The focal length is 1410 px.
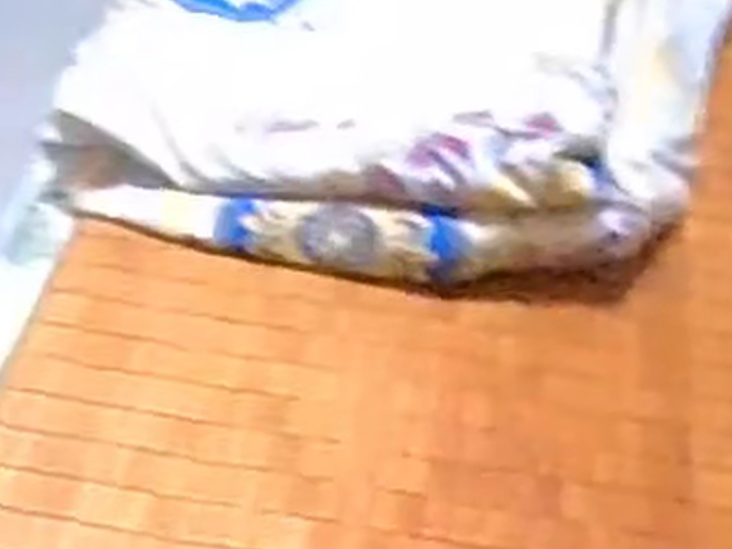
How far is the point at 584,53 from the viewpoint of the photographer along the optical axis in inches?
45.33

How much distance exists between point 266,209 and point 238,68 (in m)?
0.131

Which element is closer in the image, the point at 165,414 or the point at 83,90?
the point at 165,414

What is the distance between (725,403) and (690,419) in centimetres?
3.6

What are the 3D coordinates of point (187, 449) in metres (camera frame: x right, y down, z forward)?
(-0.126, 0.122, 1.000)

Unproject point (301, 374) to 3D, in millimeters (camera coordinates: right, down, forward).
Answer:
(-49, 74, 1055)

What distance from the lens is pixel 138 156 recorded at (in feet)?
3.703

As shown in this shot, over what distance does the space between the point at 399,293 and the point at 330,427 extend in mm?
151

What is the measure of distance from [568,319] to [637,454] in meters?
0.129

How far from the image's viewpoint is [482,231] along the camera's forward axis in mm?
1089

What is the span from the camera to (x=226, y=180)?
1119 millimetres

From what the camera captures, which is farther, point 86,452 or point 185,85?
point 185,85

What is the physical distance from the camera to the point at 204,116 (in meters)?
1.140

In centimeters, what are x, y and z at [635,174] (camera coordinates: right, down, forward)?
(21.8, -8.1, 113.9)

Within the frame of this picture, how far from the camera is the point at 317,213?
3.632ft

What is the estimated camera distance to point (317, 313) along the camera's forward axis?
1.108 metres

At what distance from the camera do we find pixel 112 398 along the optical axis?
40.33 inches

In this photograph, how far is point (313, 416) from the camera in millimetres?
1025

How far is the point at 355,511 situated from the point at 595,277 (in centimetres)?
28.0

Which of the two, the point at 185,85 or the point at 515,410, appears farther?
the point at 185,85

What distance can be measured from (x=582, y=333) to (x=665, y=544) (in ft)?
0.616
